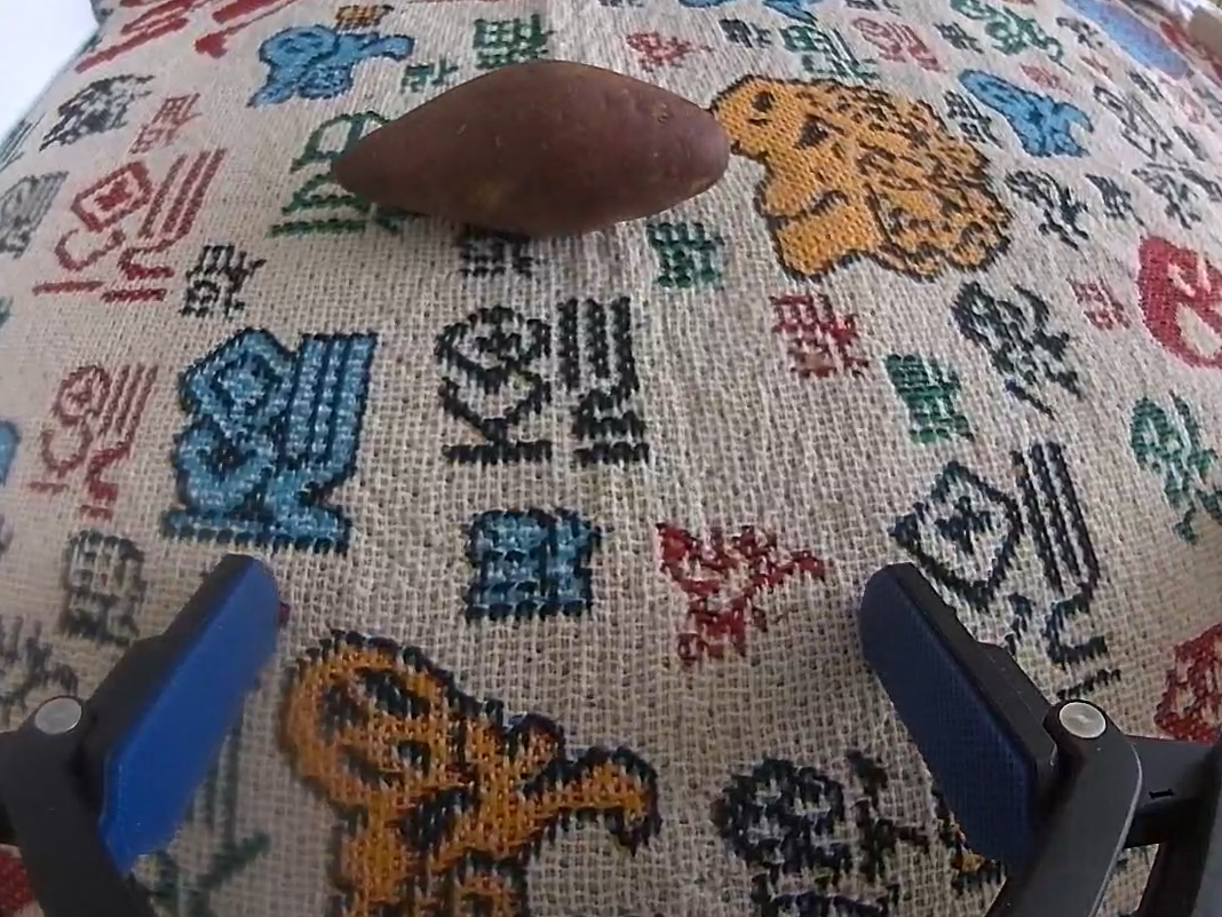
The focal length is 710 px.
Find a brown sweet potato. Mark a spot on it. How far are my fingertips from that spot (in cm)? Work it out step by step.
Where the fingertips would meet: at (565, 549), depth ≈ 13.1 cm
Brown sweet potato: at (533, 147), depth ≈ 13.8 cm
Ahead = object depth - fingertip depth = 13.8 - 13.1 = 0.7 cm
Right of the fingertips ≈ -0.6 cm
Down from the fingertips ≈ -7.9 cm
Total distance = sqrt(ahead^2 + right^2 + down^2) = sqrt(0.7^2 + (-0.6)^2 + (-7.9)^2) = 8.0 cm
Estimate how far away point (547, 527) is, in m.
0.120
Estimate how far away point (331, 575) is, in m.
0.114
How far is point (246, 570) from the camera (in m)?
0.099
